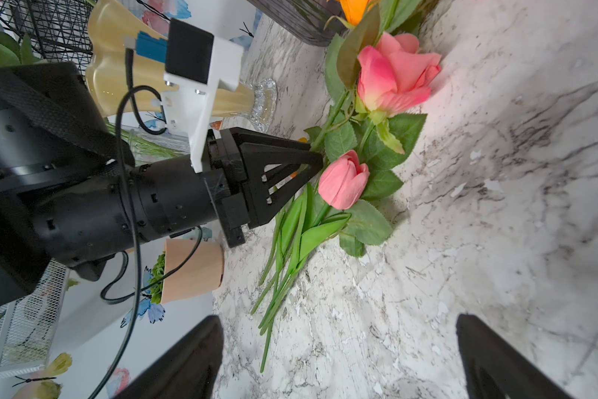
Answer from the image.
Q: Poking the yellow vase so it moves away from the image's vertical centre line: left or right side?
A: right
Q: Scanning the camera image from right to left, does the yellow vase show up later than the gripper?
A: yes
